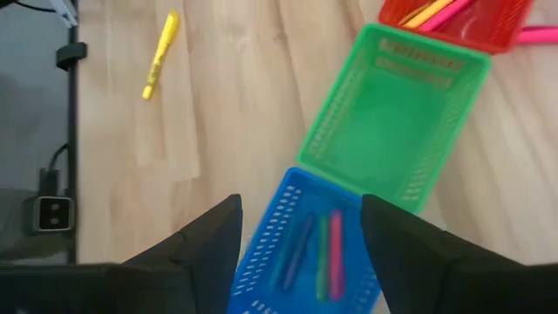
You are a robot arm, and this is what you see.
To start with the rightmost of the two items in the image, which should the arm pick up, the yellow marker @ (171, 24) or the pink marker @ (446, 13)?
the pink marker

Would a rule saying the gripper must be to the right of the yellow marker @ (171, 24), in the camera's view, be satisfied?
yes

